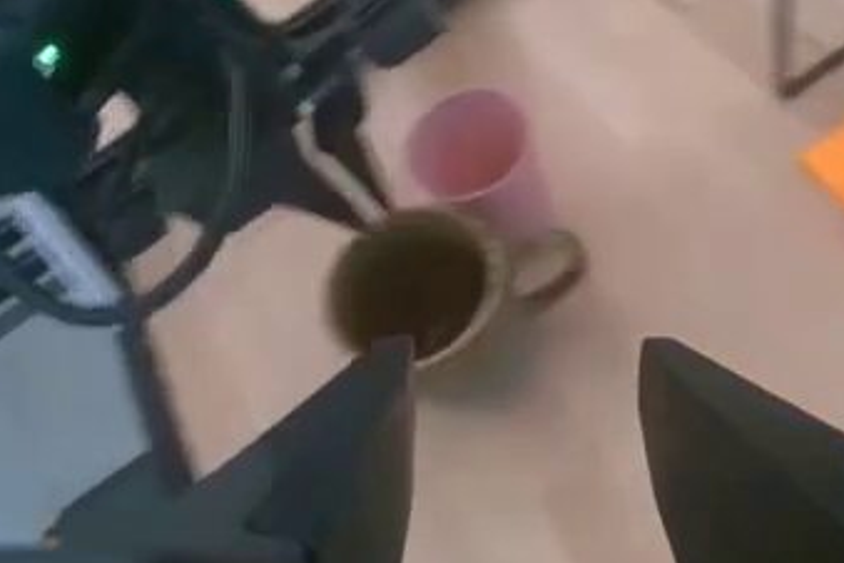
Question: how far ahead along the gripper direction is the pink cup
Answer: roughly 16.2 inches

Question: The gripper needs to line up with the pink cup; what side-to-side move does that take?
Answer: 0.3 inches to the left

